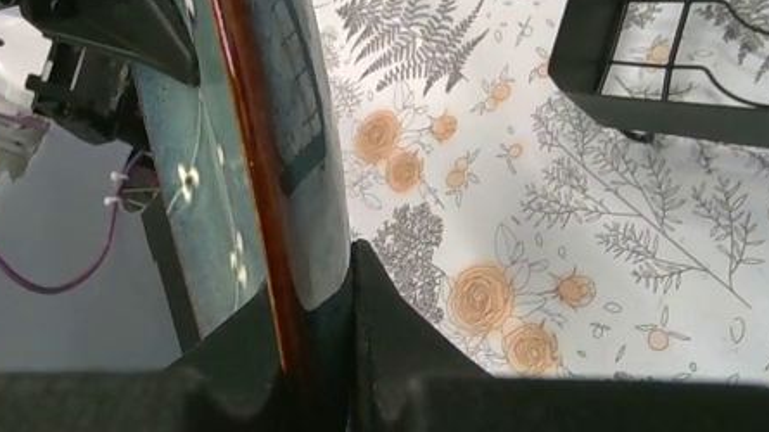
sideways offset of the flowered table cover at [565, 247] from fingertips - 12.1 cm to the right
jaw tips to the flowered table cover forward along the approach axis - 11.5 cm
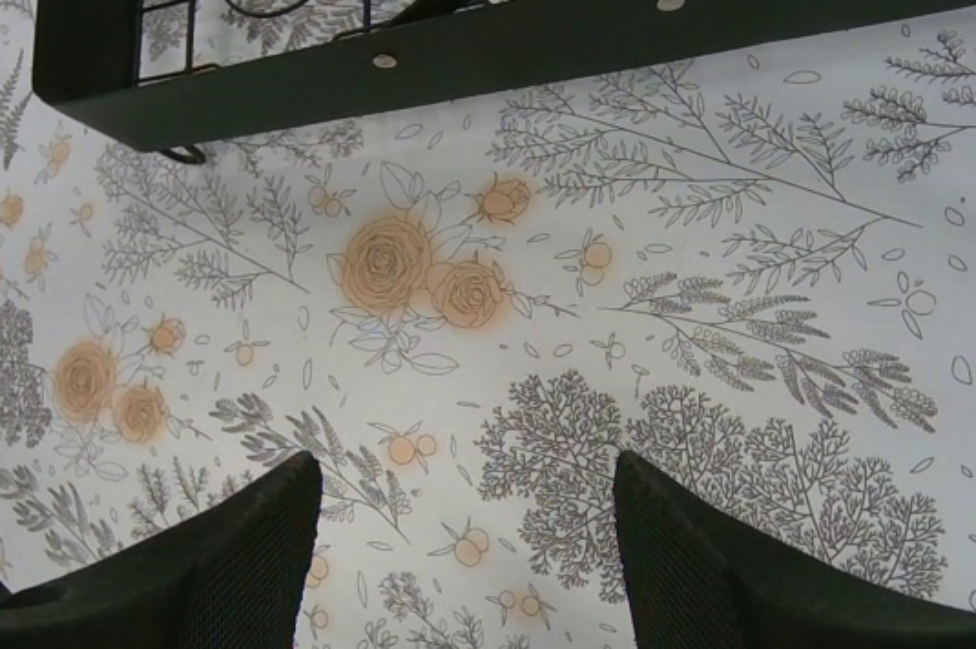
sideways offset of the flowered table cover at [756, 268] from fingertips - 9.8 cm to the right
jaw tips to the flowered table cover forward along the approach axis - 10.5 cm
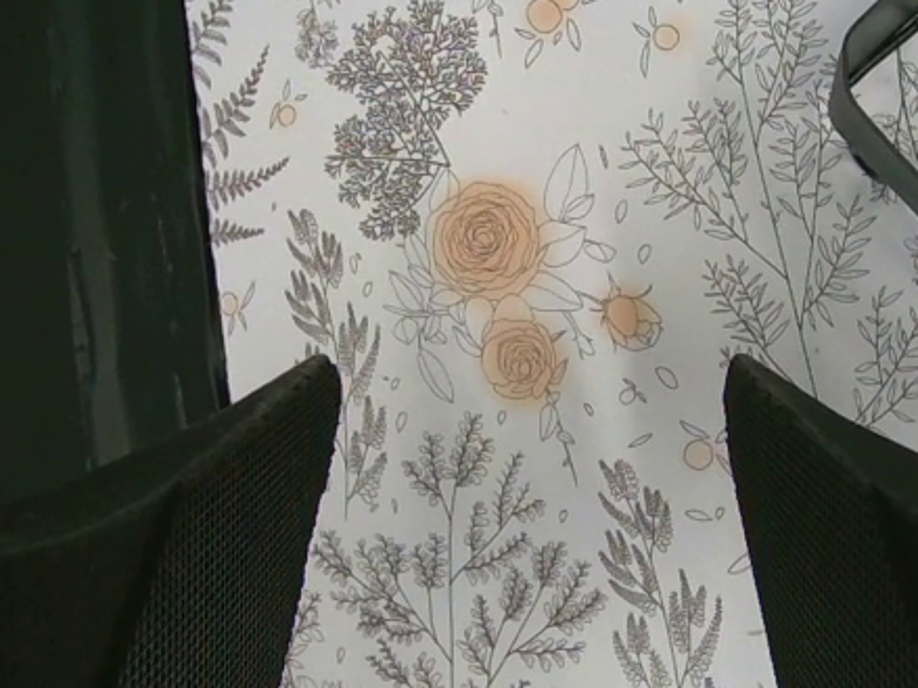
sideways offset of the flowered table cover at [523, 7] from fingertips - 0.3 cm to the left
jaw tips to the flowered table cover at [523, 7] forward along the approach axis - 16.3 cm
